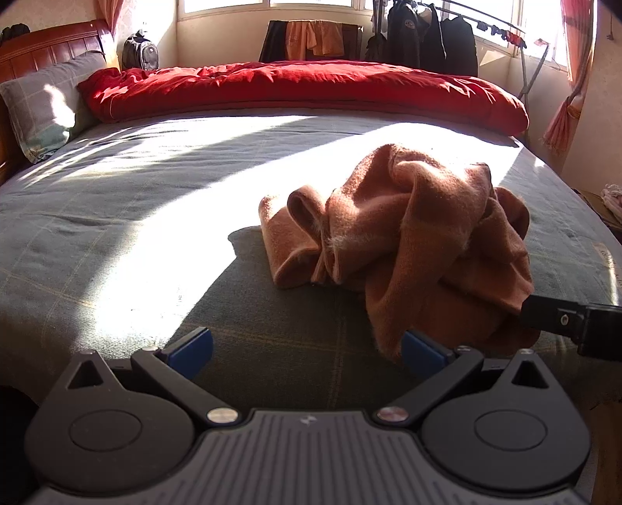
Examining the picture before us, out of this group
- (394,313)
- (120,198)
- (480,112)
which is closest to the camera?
(394,313)

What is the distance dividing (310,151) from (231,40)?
7.374 feet

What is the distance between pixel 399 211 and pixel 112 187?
1.569 feet

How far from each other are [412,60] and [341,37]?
53.0 centimetres

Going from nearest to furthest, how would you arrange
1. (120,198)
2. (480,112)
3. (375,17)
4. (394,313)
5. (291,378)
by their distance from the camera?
(394,313) < (291,378) < (120,198) < (480,112) < (375,17)

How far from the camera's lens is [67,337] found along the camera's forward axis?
0.701 feet

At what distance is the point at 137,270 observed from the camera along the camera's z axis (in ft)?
0.909

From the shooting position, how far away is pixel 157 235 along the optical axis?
0.320 metres

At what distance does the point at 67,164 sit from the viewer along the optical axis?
54.8 cm

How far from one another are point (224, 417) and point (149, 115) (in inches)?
42.08

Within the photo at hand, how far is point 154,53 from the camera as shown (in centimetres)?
134.8

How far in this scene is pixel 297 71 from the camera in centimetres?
80.2

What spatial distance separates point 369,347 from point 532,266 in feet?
0.899

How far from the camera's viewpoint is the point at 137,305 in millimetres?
245

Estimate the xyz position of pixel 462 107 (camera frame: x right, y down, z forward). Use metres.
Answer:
(0.528, -0.530, 0.786)

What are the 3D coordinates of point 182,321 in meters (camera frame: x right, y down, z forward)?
(-0.111, 0.052, 0.238)

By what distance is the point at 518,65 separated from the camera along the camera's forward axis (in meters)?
1.666

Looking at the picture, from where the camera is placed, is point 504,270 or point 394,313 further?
point 504,270

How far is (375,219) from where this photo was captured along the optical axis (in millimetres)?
197

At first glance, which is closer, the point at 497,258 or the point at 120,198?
the point at 497,258

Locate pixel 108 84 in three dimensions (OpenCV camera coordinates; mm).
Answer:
(-812, -724, 799)

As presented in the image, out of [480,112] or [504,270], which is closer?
[504,270]

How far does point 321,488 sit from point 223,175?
459 millimetres
